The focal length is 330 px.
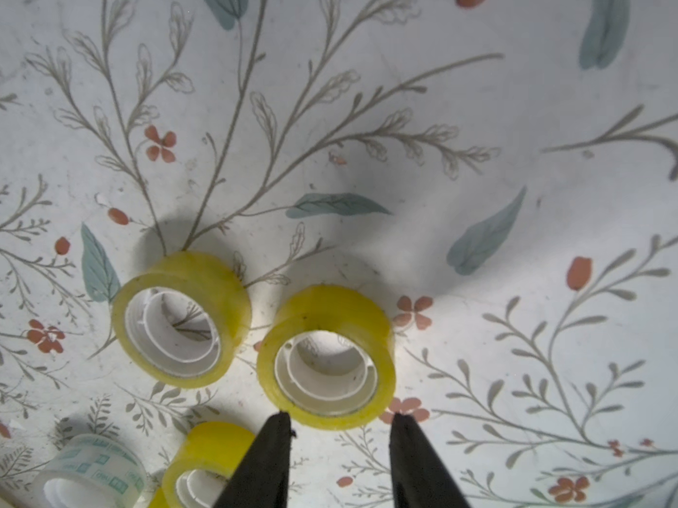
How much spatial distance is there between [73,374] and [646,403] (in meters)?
0.245

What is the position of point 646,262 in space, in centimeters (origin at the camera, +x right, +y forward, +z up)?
(9.7, 10.1, -0.2)

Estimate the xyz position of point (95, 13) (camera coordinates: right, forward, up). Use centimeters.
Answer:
(-7.3, 9.8, 6.8)

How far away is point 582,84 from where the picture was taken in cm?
8.6

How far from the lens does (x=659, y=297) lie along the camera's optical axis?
0.105 meters

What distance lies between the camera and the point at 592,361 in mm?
117

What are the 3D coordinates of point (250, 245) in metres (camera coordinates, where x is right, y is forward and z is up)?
(-0.032, 0.120, 0.003)

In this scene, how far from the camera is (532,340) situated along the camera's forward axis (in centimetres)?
11.8

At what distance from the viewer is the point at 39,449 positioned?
7.40 inches

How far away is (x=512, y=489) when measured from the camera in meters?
0.147

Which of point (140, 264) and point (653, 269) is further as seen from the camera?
point (140, 264)

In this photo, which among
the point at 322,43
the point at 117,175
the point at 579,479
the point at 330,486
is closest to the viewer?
the point at 322,43

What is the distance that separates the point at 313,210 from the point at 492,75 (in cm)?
6.5

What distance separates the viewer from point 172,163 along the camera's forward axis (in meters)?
0.112

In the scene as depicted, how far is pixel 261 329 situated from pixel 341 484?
8.8 cm

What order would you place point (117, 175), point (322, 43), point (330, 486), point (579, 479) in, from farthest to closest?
point (330, 486)
point (579, 479)
point (117, 175)
point (322, 43)

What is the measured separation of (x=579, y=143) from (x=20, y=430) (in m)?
0.286

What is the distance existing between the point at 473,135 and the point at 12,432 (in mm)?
268

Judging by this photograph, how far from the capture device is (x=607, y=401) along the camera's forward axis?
0.123 meters

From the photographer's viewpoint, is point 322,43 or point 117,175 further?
point 117,175

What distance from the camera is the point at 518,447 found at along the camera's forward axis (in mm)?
137

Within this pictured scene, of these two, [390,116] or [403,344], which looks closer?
[390,116]

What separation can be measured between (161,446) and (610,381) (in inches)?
8.00
